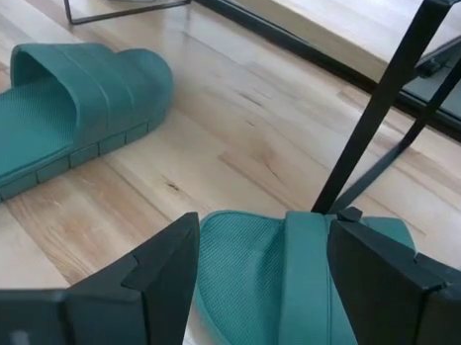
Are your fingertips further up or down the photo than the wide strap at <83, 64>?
Down.
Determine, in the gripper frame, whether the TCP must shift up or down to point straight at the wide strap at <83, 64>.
Up.
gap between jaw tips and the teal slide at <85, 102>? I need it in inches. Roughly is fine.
7 in.
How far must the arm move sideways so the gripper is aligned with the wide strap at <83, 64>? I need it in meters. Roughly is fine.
Left 0.13 m.
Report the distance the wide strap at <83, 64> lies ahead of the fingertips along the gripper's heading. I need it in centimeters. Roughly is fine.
18 cm.
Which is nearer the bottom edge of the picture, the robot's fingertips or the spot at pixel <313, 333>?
The spot at pixel <313, 333>.
